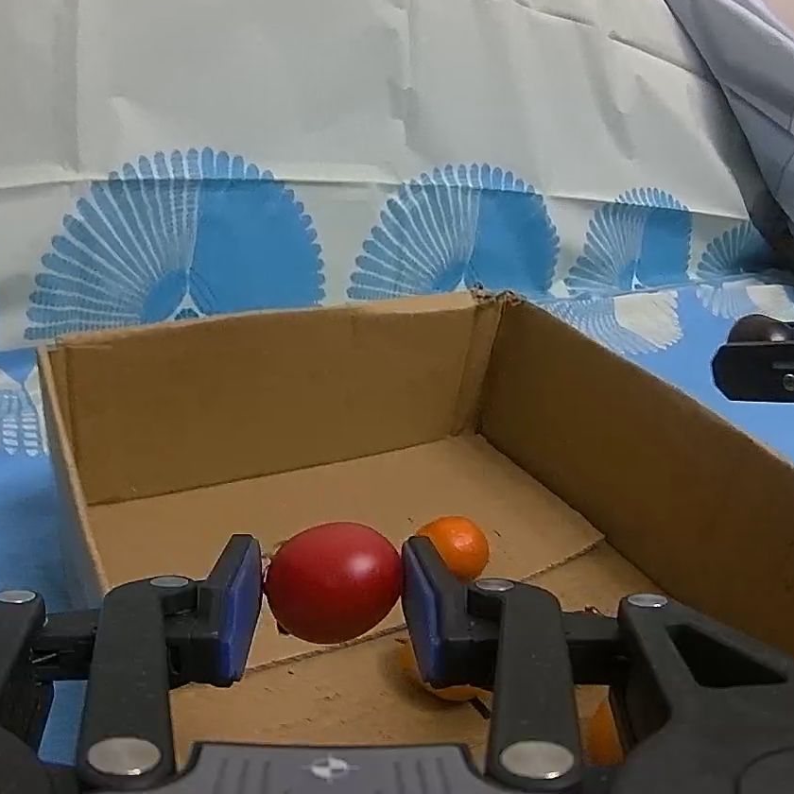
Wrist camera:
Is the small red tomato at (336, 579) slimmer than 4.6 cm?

Yes

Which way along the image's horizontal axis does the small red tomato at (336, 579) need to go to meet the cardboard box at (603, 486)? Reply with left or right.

Right

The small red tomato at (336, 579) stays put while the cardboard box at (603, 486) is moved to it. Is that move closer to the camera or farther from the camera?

Closer

